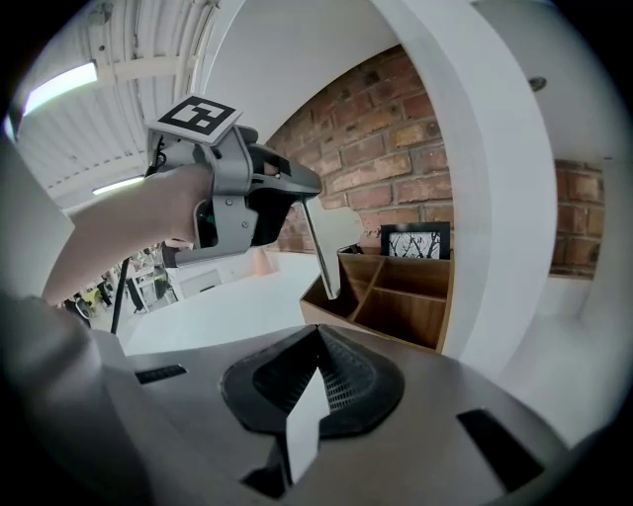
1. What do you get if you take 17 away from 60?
43
2. So how far away from us is the divided wooden container at <400, 301> in this picture? (in millimeters)
163 millimetres
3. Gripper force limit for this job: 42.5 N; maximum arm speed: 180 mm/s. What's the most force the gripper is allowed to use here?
The gripper force limit is 42.5 N.
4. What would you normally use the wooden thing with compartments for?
Storing and organising small items
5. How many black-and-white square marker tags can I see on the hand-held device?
One
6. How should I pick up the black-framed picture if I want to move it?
Hold it gently by the edges of its frame and avoid pressing on the front.
